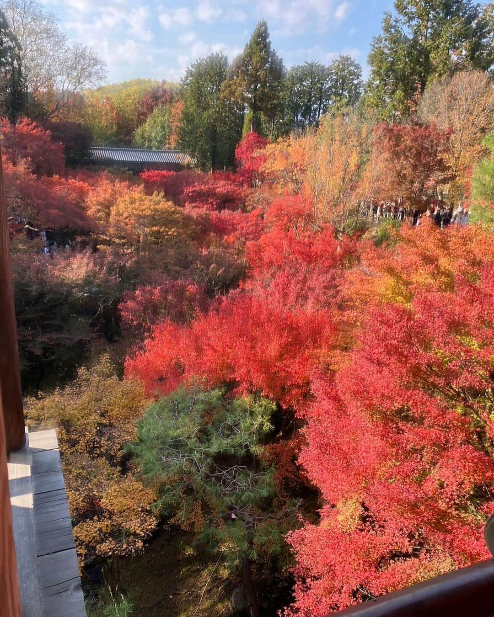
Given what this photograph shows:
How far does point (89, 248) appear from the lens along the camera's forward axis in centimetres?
1098

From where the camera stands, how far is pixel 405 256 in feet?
20.6

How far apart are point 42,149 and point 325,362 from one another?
41.4ft

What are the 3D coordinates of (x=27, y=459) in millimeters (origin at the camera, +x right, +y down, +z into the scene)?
(-1068, 735, 2010)

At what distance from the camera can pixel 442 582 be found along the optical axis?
17.6 inches

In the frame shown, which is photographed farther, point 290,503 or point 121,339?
point 121,339

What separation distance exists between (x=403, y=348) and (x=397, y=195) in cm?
1052

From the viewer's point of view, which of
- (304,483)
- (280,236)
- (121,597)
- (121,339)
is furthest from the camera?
(280,236)

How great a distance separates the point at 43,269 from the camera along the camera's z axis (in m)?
9.45

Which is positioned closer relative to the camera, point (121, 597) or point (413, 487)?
point (413, 487)

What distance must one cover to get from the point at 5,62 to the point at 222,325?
12743mm

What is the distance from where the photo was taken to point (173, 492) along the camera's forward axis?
6.20 m

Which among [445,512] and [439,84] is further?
[439,84]

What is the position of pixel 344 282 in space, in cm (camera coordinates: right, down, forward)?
(199, -54, 848)

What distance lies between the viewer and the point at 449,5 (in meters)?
14.1

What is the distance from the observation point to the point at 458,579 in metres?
0.45

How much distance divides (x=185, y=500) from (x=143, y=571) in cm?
157

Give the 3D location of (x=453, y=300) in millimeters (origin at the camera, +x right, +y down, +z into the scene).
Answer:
(2270, -88, 4547)

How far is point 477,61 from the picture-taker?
1405 cm

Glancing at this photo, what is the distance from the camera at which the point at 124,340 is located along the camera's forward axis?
31.3 ft

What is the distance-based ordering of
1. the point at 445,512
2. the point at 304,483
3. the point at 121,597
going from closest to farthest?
the point at 445,512, the point at 121,597, the point at 304,483

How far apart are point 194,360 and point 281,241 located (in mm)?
5800

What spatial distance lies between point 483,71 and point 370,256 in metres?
10.9
